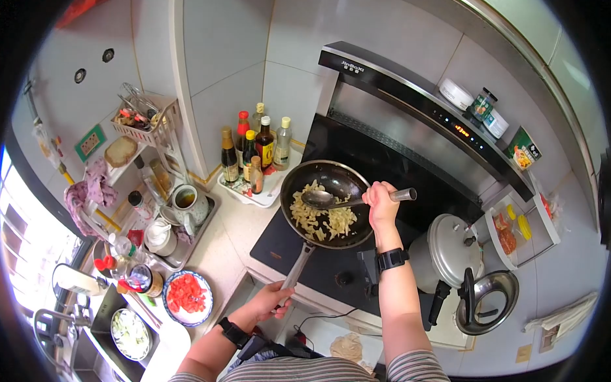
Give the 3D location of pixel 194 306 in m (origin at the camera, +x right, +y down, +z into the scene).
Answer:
(-0.342, 0.351, 0.473)

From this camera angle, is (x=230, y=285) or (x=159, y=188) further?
(x=159, y=188)

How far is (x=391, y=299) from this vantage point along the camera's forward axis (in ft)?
1.025

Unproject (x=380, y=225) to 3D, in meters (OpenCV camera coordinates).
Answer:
(0.148, 0.068, 0.374)

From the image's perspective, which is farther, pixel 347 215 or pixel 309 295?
pixel 347 215

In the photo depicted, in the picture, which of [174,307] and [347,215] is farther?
[347,215]

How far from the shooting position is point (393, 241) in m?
0.356

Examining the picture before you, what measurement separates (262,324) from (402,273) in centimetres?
118.0

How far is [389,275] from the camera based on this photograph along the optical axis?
0.340m

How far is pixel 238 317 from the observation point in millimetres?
335

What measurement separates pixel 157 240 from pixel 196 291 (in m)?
0.210

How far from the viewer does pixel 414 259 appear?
58.6 cm

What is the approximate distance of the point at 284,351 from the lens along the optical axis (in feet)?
1.334

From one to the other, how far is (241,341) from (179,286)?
0.330m

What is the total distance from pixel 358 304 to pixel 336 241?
9.38 inches

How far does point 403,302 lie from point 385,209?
184 millimetres

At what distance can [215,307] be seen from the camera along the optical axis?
50.7 centimetres

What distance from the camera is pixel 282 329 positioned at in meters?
1.101

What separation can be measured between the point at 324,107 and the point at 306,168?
233 mm

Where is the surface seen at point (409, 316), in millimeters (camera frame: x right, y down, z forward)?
(187, 223, 272)

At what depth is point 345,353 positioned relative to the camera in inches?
41.58
